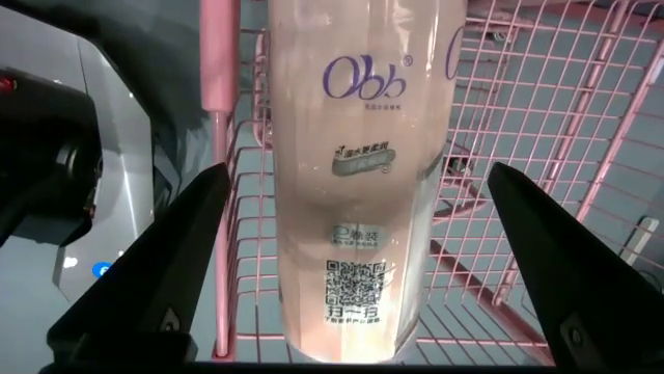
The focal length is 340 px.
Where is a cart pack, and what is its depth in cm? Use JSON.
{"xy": [353, 208], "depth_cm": 13.7}
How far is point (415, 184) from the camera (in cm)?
13.7
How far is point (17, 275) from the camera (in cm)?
91.5
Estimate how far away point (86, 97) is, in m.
0.581
